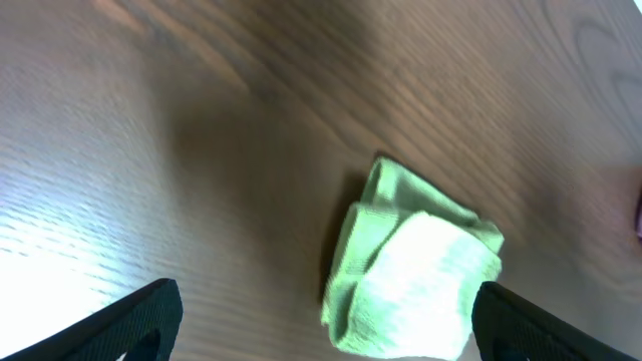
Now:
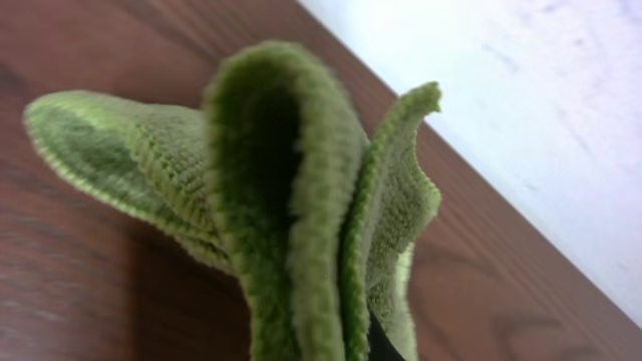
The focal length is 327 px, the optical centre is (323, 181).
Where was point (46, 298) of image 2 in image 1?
out of view
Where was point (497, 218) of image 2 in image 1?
out of view
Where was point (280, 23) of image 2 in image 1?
out of view
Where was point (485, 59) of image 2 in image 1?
out of view
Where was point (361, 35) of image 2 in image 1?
out of view
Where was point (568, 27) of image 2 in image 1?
out of view
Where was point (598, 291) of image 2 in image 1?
out of view
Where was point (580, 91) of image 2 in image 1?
out of view
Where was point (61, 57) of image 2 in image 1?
out of view
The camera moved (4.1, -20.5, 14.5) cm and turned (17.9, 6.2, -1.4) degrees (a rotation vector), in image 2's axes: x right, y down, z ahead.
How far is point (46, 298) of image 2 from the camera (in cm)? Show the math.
In image 1: out of view, so can't triangulate
Estimated depth ≈ 10.6 cm
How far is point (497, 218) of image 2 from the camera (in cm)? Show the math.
In image 1: out of view, so can't triangulate
Estimated depth ≈ 26.6 cm
